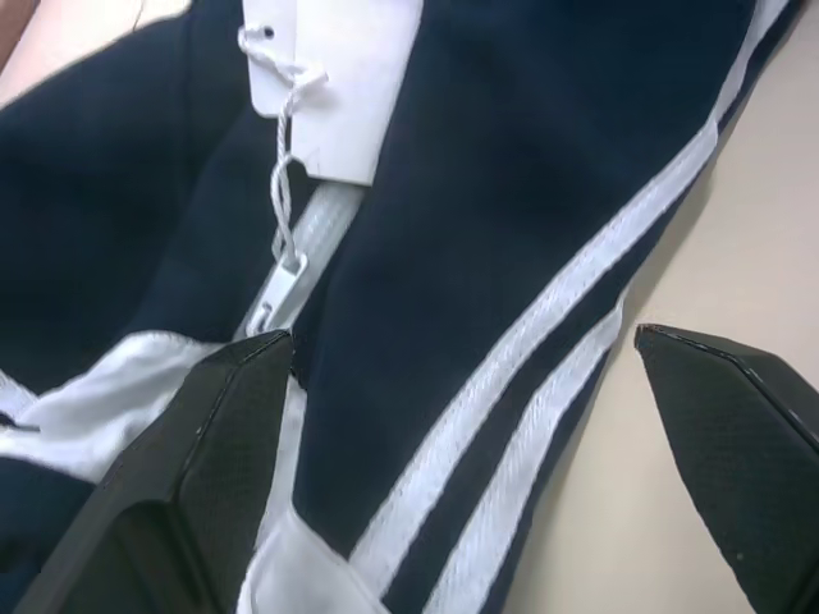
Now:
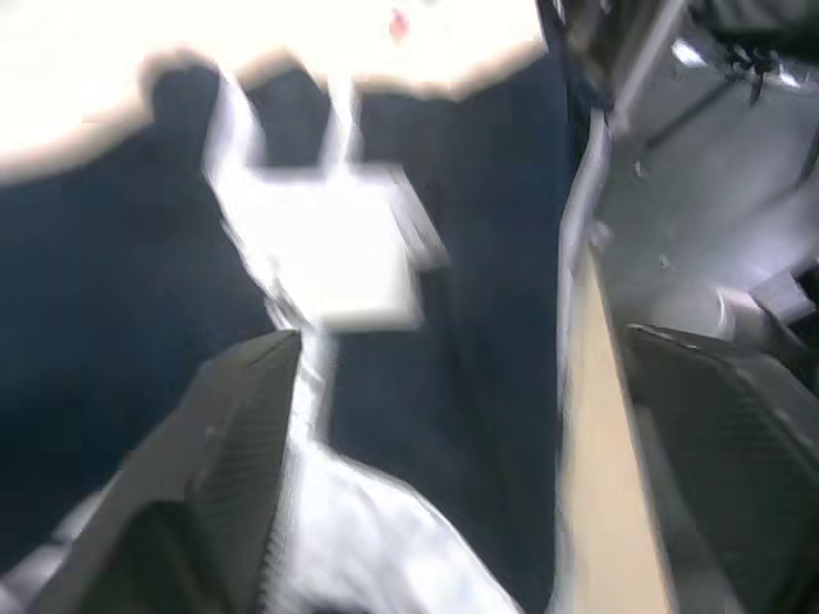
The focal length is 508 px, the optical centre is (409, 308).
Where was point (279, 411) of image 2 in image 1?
on the gripper
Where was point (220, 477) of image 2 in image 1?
on the gripper
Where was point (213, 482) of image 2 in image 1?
on the gripper
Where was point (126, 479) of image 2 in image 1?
on the gripper
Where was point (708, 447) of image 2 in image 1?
on the gripper
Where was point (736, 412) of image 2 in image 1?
on the gripper
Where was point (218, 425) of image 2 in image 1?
on the gripper
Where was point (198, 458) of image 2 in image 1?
on the gripper
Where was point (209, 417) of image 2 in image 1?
on the gripper
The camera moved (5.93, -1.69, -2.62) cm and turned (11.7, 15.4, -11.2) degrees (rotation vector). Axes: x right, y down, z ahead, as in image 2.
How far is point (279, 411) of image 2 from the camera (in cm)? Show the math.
In image 1: it moves with the camera, so can't triangulate
Depth by eye ≈ 8.7 cm
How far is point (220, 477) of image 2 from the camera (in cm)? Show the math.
In image 1: it moves with the camera, so can't triangulate
Depth by eye ≈ 6.2 cm
